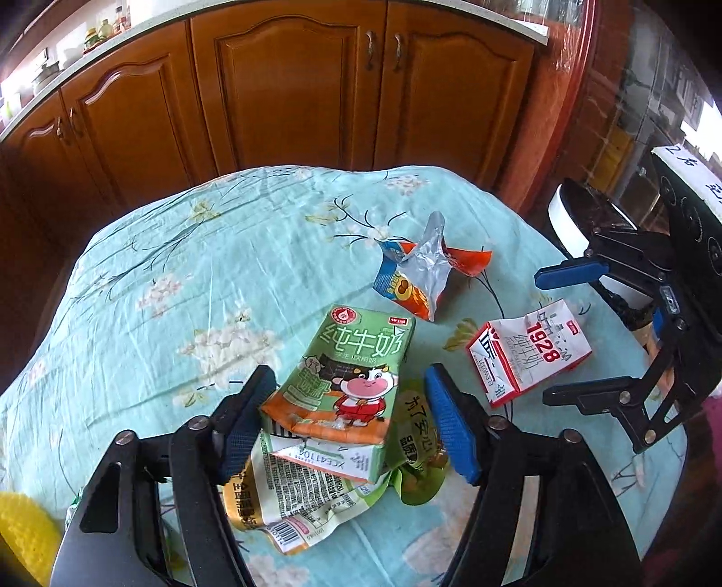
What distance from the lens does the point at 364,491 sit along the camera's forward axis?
104mm

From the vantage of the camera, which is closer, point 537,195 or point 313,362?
point 313,362

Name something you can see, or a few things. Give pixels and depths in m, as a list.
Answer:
- flattened green pouch (315,496): 0.094 m
- green milk carton (348,379): 0.108 m
- light blue floral cloth (189,279): 0.196 m

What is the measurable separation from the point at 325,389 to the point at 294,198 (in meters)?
0.305

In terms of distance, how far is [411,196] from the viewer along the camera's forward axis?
0.264 metres

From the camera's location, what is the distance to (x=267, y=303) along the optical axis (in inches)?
7.33

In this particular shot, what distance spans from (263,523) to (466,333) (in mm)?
163

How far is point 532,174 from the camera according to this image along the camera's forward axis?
67.6 centimetres

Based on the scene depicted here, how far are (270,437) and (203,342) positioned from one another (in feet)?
0.329

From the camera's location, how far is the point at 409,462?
4.03 inches

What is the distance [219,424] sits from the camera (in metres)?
0.072

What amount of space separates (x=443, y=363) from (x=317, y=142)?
27.01 inches

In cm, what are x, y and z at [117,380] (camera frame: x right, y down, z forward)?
(-16.5, 6.0, 14.2)

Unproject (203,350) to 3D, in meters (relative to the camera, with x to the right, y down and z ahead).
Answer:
(-0.094, 0.035, 0.163)

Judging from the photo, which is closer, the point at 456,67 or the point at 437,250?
the point at 437,250

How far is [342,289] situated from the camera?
194mm

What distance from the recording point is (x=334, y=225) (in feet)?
0.763

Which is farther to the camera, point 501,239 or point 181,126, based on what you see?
point 181,126
